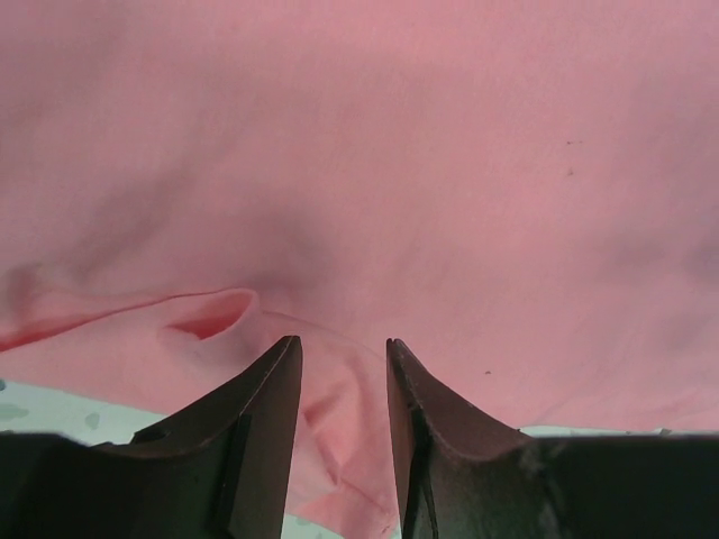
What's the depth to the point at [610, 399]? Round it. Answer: 27 cm.
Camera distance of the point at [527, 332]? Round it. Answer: 23 cm.
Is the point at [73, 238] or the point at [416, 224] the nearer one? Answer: The point at [73, 238].
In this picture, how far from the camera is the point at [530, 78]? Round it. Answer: 17 cm.
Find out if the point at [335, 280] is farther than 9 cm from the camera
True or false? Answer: True.
